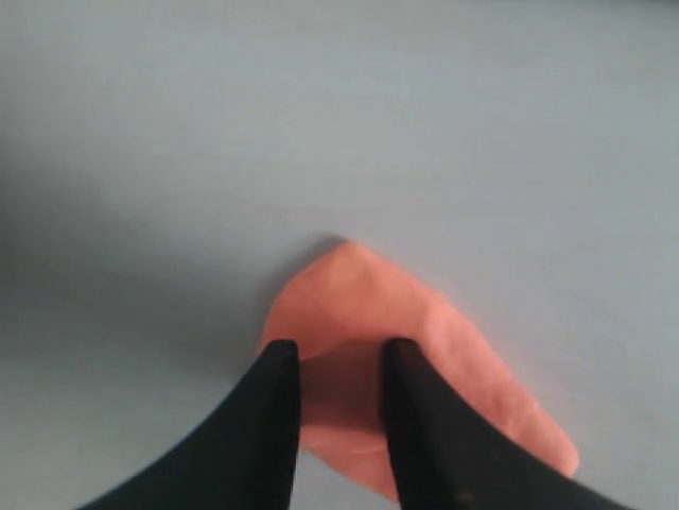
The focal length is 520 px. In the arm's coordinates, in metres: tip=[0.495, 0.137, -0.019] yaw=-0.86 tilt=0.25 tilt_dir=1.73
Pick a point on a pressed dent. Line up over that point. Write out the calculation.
Pressed dent: at (352, 302)
Spot straight below the gripper: (344, 381)
Gap right in the picture ≈ 0.002 m
Gap up in the picture ≈ 0.021 m
Picture right, in the arm's axes = (cos(yaw), sin(yaw)) = (cos(-0.86), sin(-0.86)) = (0.652, -0.758)
Picture up, in the arm's axes = (-sin(yaw), cos(yaw)) = (0.758, 0.652)
Move = gap right × picture right + gap up × picture up = 0.002 × (0.652, -0.758) + 0.021 × (0.758, 0.652) = (0.017, 0.012) m
New position = tip + move = (0.495, 0.137) + (0.017, 0.012) = (0.512, 0.149) m
Length of the move = √(0.017² + 0.012²) = 0.021 m
Lined up already (within 0.02 m)? 0.021 ≥ 0.02, so no
